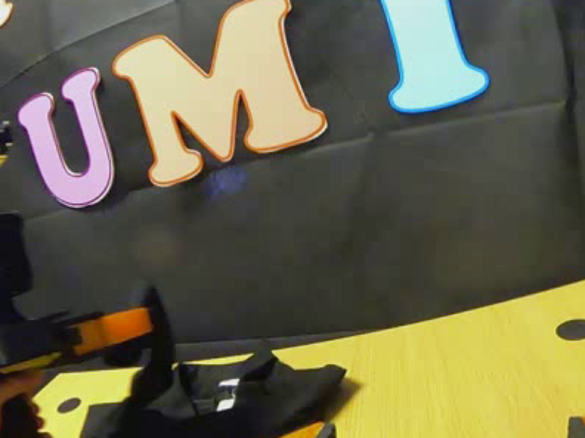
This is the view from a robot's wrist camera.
How distant is point (x=414, y=221) from the bench at (x=463, y=413)? I need it in cm.
Answer:
40.9 cm
Find the depth of the bench at (x=463, y=413). I need it in cm.
Answer:
42.0 cm
Depth check: is point (x=284, y=55) in front of point (x=503, y=382) from the camera's point of view? Yes or no?
Answer:
no
Kindly provide the distance between point (x=353, y=143) and point (x=579, y=205). I need it in cm.
Answer:
38.6 cm
